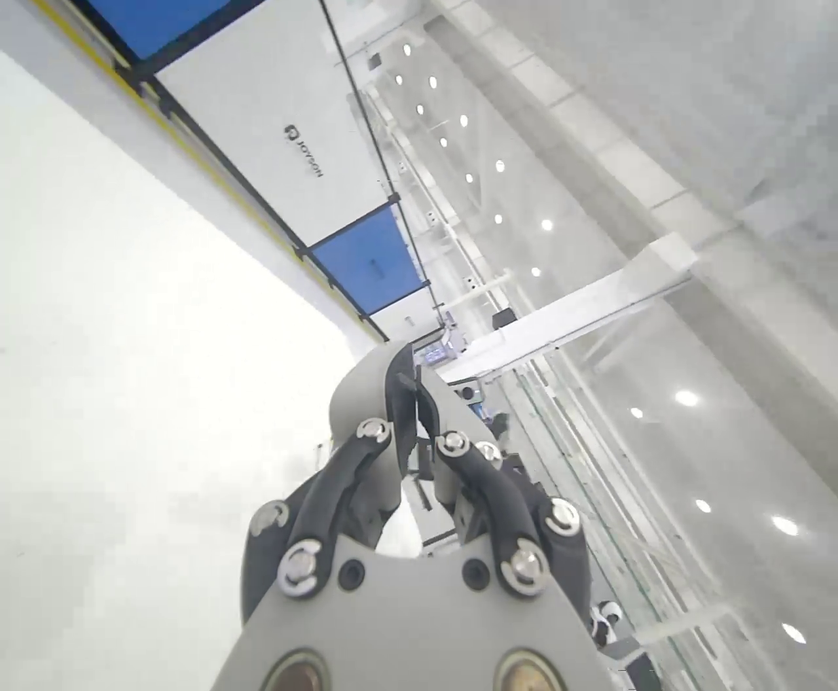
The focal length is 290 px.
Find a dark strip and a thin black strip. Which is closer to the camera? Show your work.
Dark strip: at (225, 15), depth ≈ 115.0 cm
Thin black strip: at (394, 197), depth ≈ 194.6 cm
Depths: 115.0 < 194.6
Closer: dark strip
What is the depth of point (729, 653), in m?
3.408
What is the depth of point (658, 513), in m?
3.943
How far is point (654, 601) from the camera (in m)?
3.822
